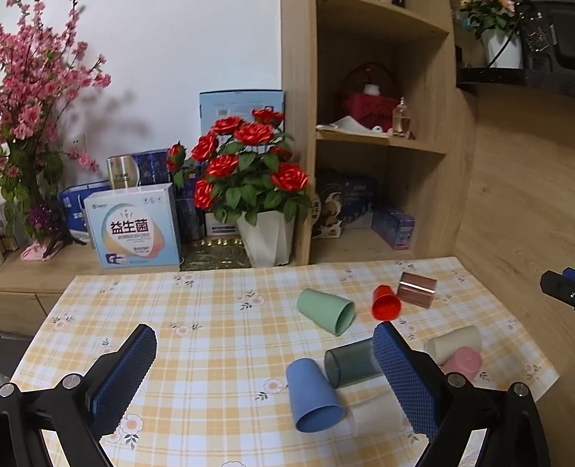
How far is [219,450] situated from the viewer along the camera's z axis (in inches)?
10.82

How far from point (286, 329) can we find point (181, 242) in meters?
0.53

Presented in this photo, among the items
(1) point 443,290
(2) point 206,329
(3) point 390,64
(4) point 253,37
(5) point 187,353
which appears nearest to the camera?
(5) point 187,353

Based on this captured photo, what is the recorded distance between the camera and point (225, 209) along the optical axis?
0.63m

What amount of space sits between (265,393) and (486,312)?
603 millimetres

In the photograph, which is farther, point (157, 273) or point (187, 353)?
point (157, 273)

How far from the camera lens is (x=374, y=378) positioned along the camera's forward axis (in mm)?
408

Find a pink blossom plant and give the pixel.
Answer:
(15, 131)

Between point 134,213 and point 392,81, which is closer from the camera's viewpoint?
point 134,213

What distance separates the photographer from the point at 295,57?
0.62 m

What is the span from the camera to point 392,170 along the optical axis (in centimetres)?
98.5

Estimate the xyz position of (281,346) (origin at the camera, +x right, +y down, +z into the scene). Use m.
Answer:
(-0.008, 0.212, 0.477)

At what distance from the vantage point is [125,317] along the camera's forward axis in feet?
1.65

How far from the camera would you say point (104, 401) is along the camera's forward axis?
5.5cm

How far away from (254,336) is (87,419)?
1.554 feet

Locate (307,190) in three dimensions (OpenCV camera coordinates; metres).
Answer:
(0.050, -0.103, 0.648)

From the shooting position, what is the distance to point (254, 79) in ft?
2.77

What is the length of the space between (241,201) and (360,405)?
0.50 metres
